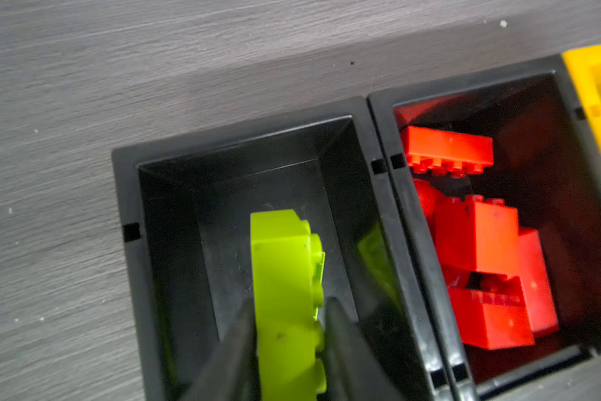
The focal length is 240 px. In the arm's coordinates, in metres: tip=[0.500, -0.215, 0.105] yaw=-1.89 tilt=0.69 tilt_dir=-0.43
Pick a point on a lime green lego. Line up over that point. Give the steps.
Lime green lego: pixel (289, 254)
Spot straight below the gripper: (286, 315)
Error right in the picture ≈ -0.001 m
Error up in the picture ≈ 0.023 m
Picture right, in the arm's axes = (cos(yaw), sin(yaw)) = (cos(-1.89), sin(-1.89)) = (-0.314, -0.949)
Picture up, in the arm's axes = (-sin(yaw), cos(yaw)) = (0.949, -0.314)
Move = error right · picture right + error up · picture up = -0.001 · (-0.314, -0.949) + 0.023 · (0.949, -0.314) = (0.022, -0.006) m
Goal = tip + move = (0.500, -0.215) + (0.022, -0.006) = (0.522, -0.221) m
Distance to move = √(0.022² + (-0.006)²) = 0.023 m
Lined up to begin with (within 0.02 m)? 0.023 ≥ 0.02, so no
